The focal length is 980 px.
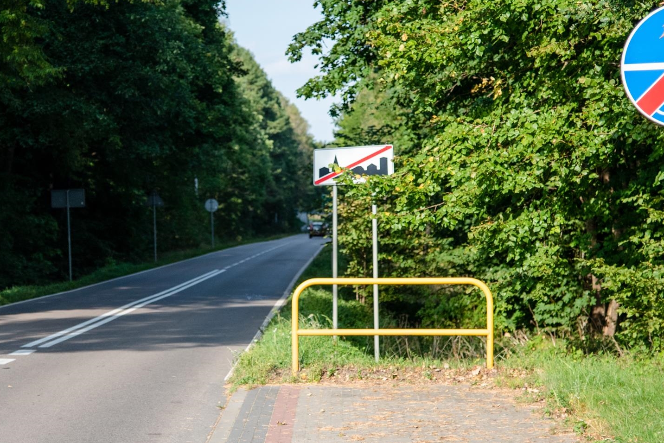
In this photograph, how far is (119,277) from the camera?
107ft

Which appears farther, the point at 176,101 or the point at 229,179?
the point at 229,179

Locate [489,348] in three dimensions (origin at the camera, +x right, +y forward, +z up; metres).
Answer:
(1.70, 10.83, -1.39)

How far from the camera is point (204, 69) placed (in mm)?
33467

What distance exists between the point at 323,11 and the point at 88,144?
1606 centimetres

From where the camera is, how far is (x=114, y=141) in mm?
31108

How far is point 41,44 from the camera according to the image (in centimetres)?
2981

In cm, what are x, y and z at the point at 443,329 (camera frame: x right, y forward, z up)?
(124, 1111, -121)

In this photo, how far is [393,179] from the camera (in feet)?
41.5

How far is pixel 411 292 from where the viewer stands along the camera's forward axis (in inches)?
704

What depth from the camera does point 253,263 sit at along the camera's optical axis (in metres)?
40.0

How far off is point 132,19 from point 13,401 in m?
22.3

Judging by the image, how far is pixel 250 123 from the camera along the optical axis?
6432cm

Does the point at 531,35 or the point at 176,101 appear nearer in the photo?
the point at 531,35

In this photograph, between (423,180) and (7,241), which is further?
(7,241)

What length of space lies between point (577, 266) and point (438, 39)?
11.5ft

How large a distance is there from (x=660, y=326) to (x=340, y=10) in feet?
30.7

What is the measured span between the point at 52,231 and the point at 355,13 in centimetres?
1922

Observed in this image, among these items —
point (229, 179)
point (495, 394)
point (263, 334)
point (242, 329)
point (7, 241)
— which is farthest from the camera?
point (229, 179)

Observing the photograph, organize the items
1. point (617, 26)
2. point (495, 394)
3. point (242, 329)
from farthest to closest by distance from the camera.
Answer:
1. point (242, 329)
2. point (617, 26)
3. point (495, 394)

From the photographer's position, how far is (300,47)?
1914 centimetres

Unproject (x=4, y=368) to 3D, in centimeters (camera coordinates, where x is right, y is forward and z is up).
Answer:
(-406, 1181, -183)

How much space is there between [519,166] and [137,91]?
20452mm
